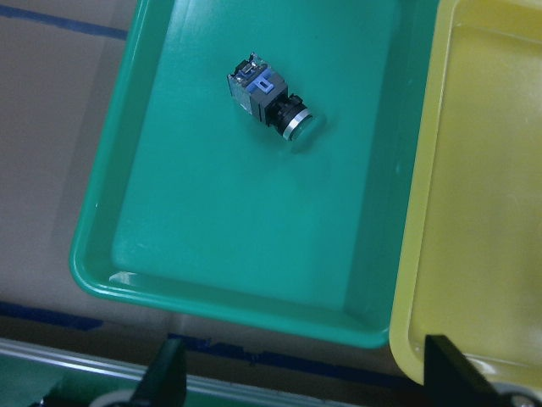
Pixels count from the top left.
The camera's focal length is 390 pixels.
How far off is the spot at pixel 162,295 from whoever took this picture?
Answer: Estimated at 11.2 in.
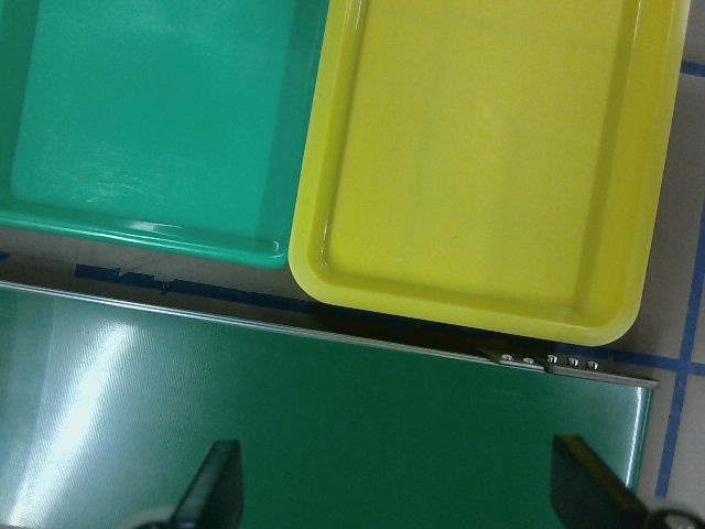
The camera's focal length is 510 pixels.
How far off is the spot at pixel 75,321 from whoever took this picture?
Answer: Estimated at 12.6 in.
